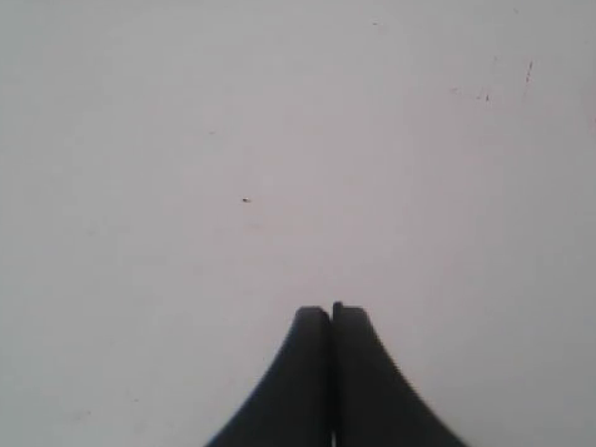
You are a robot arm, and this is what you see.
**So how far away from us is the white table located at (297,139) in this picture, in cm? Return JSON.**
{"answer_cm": 30.9}

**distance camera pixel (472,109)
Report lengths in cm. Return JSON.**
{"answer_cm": 31.7}

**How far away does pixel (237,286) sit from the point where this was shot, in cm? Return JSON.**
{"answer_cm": 25.6}

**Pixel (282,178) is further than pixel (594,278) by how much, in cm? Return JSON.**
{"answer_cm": 4.3}

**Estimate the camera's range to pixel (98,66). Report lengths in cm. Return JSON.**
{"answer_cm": 35.6}

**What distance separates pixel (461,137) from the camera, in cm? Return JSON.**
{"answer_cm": 30.5}

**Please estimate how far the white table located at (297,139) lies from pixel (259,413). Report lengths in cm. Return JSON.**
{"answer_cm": 23.8}

